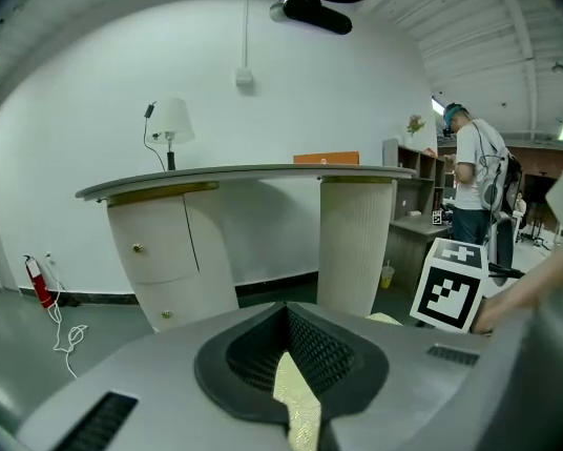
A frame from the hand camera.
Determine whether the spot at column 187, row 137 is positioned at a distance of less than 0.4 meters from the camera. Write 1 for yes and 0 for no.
0

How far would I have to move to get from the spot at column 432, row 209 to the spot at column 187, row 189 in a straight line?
1.81 meters

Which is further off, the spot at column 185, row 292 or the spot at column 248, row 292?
the spot at column 248, row 292

